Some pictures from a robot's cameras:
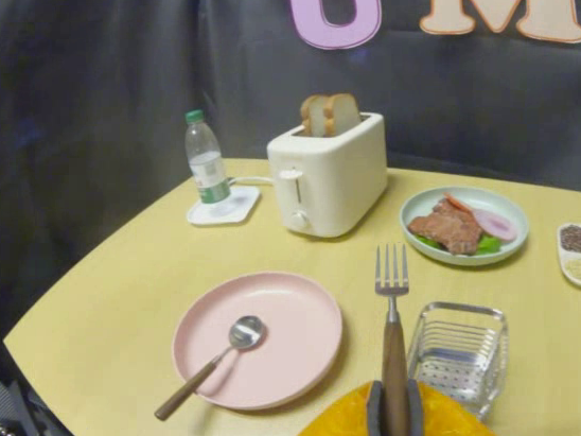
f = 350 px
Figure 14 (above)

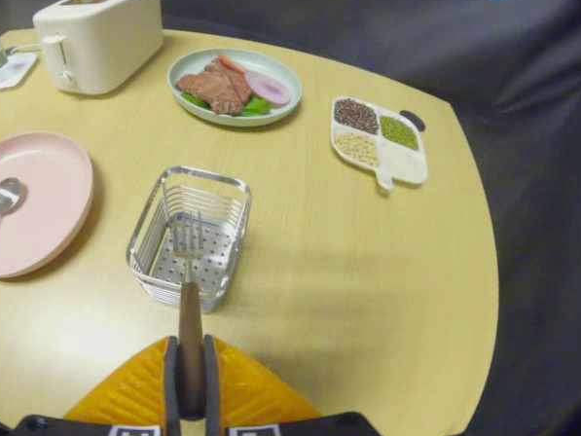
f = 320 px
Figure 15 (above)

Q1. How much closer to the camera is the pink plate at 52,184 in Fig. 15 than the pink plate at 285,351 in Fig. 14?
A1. 74 millimetres

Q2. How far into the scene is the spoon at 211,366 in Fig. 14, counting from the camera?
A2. 340 millimetres

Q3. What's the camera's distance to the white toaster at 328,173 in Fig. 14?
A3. 481 millimetres

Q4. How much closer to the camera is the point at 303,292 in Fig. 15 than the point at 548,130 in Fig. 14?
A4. 223 millimetres

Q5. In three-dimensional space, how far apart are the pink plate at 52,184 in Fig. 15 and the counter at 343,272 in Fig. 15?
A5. 360 millimetres

